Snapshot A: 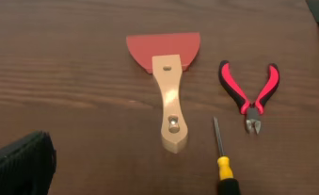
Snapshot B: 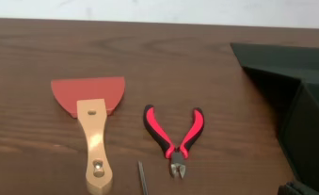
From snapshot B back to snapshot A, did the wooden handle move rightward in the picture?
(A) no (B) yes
B
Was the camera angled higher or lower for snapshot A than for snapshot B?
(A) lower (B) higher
A
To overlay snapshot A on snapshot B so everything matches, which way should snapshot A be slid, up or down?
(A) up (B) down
B
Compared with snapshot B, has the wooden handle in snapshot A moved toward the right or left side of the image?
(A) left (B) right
B
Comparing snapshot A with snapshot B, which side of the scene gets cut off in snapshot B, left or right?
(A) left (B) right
A
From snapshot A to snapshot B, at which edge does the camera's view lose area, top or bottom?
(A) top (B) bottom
B
